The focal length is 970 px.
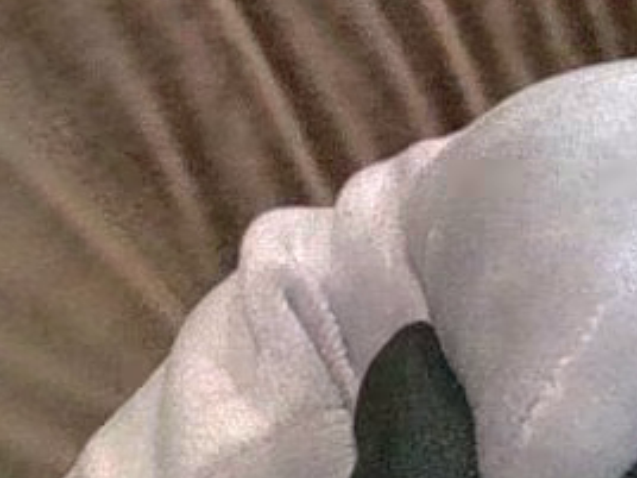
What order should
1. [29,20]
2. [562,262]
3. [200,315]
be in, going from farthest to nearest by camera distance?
[29,20]
[200,315]
[562,262]

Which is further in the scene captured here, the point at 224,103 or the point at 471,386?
the point at 224,103

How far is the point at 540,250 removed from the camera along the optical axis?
0.250 feet

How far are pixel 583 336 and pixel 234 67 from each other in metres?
0.396

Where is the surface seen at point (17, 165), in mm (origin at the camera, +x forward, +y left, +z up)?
(400, 119, 29)

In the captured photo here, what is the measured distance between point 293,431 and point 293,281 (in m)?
0.022

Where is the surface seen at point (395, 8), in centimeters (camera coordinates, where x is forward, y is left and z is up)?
(47.4, -3.8, 11.1)

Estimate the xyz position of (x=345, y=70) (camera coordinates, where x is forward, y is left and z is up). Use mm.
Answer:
(469, -14, 80)

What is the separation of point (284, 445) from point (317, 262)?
27mm

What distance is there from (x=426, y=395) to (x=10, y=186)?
34.5 cm

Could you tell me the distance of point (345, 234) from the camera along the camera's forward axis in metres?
0.131

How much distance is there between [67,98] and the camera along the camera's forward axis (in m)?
0.417

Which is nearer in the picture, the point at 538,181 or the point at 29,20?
the point at 538,181

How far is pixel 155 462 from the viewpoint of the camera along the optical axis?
132 mm

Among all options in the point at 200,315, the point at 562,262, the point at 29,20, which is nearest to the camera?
the point at 562,262

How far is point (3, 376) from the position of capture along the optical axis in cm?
37.1

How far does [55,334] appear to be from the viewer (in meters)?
0.394

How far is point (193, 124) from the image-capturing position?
443 mm

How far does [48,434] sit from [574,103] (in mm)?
329

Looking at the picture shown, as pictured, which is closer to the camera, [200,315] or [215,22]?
[200,315]

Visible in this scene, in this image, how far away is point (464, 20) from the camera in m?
0.483

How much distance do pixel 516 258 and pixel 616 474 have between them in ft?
0.066

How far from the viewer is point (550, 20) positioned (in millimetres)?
493
